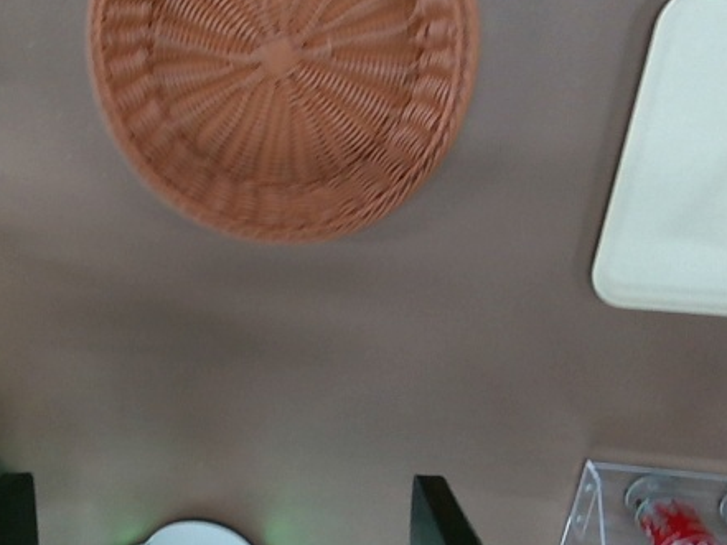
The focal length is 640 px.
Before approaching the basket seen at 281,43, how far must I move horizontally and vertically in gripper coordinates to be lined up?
Move 18 mm right and 183 mm up.
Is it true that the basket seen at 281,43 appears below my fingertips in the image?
No.
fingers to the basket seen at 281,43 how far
Distance is 431 mm.
